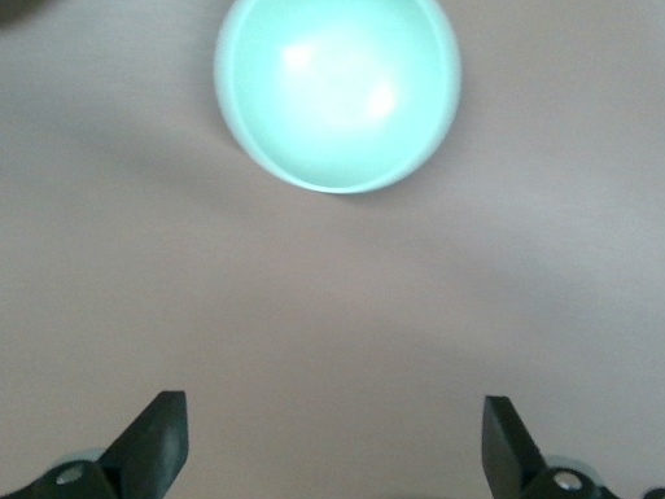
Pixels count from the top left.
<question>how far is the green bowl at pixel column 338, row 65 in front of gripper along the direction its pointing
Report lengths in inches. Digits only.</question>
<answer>7.2</answer>
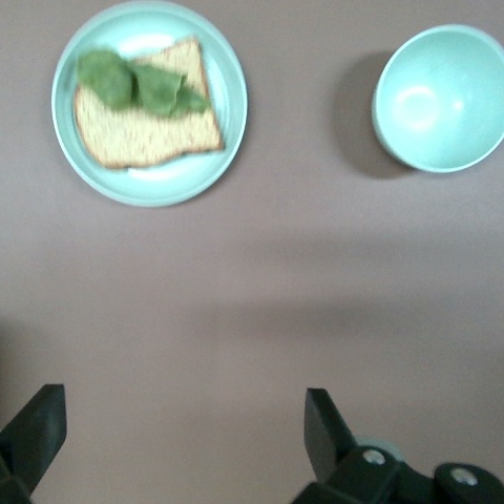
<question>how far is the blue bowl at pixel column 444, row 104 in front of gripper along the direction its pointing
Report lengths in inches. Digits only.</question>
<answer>11.0</answer>
